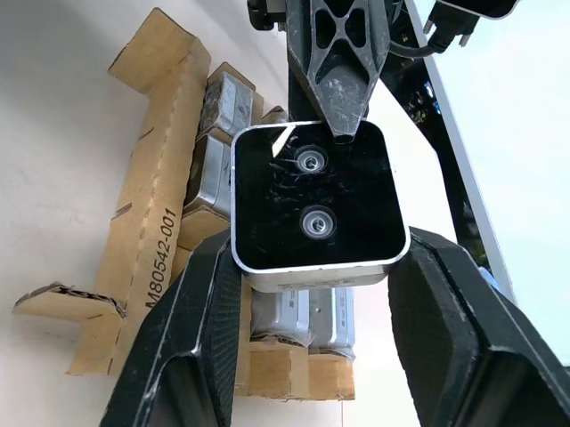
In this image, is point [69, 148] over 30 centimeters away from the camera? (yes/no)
No.
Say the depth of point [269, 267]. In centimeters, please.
8.2
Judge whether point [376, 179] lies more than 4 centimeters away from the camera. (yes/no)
Yes.
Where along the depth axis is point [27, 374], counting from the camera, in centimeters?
12.4
